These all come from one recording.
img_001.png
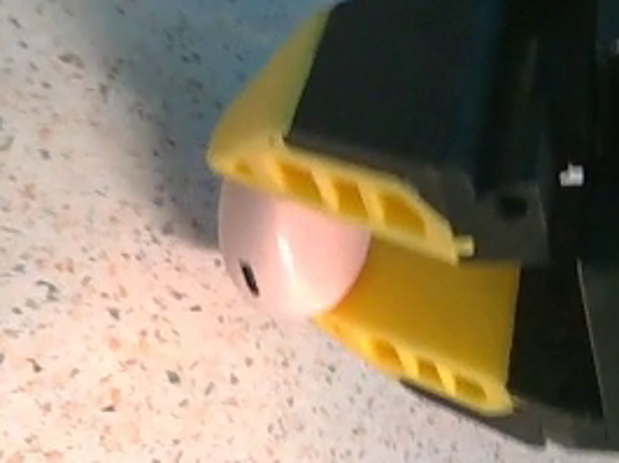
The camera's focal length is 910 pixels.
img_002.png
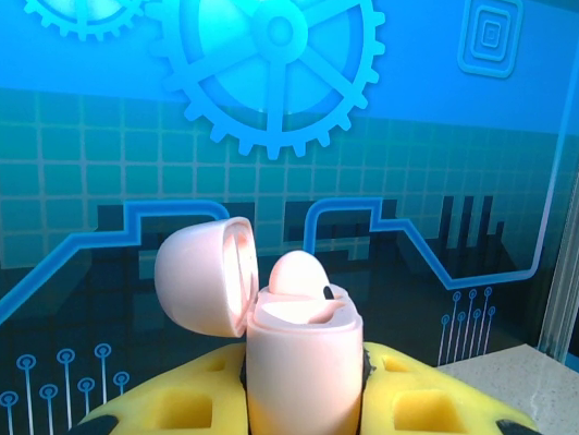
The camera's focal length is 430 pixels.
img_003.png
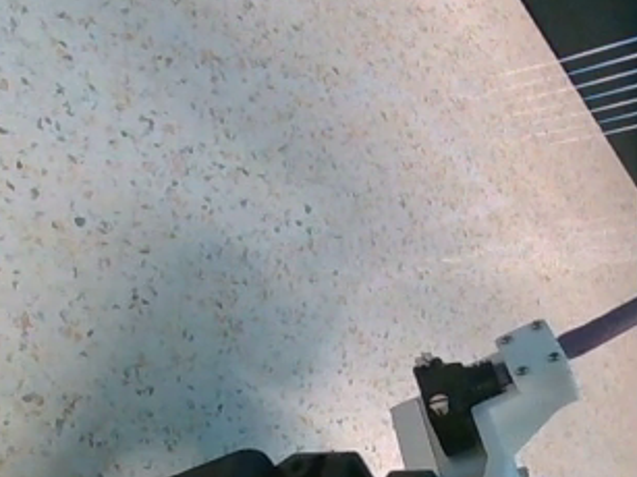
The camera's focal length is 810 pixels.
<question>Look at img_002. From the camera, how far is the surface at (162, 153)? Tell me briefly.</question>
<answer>46.2 centimetres, roughly.</answer>
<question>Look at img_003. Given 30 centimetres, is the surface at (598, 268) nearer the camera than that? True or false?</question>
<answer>False</answer>
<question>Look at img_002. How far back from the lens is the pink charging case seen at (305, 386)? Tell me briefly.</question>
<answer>6.8 centimetres.</answer>
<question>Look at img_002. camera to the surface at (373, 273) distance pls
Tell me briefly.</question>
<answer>Its depth is about 61.8 centimetres.</answer>
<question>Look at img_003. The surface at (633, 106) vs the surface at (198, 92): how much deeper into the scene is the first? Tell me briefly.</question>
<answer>The surface at (633, 106) sits 37.8 centimetres further back.</answer>
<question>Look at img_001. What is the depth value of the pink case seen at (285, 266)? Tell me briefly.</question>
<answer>It's about 19.7 centimetres away.</answer>
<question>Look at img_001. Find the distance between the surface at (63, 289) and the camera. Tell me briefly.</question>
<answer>It's roughly 19.5 centimetres from the lens.</answer>
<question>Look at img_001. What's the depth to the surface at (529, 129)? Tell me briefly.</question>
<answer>Somewhere near 14.9 centimetres.</answer>
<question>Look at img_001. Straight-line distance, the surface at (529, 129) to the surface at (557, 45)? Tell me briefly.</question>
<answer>~2.5 centimetres</answer>
